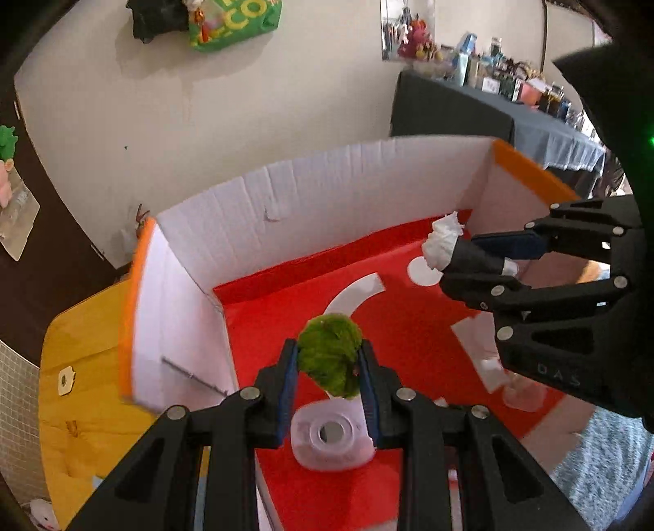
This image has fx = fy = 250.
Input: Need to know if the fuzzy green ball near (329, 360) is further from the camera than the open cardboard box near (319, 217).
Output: Nope.
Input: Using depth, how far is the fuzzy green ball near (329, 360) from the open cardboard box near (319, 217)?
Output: Around 110 mm.
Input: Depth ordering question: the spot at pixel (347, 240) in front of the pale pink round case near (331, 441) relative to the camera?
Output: Nope.
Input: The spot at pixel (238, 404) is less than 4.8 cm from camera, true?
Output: Nope.
